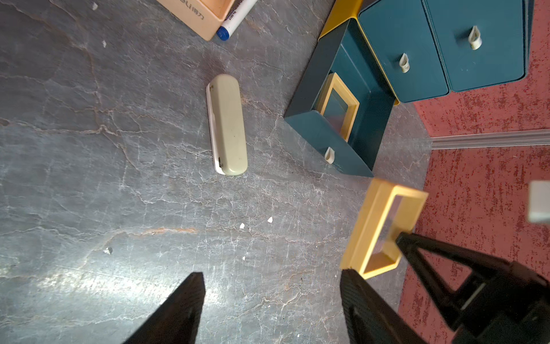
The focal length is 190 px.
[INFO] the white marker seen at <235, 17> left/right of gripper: left
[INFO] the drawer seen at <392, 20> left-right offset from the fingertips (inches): right by 6
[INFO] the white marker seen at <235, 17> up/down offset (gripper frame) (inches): up by 5
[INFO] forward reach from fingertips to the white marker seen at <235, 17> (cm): 23
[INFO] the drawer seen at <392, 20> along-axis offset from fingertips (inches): 10
